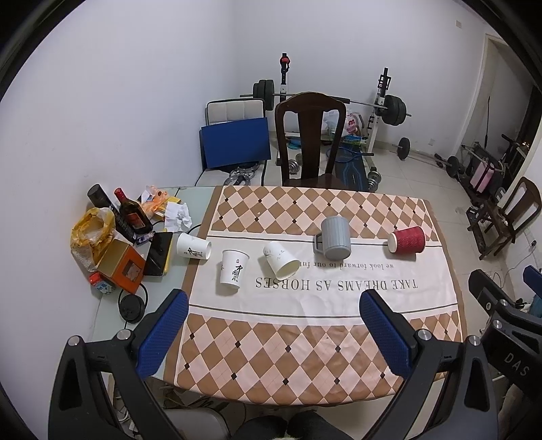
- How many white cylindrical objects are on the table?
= Three
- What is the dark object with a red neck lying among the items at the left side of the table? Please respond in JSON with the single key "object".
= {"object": "bottle"}
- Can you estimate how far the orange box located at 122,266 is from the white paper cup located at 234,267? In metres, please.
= 0.328
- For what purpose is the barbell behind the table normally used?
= Weight training
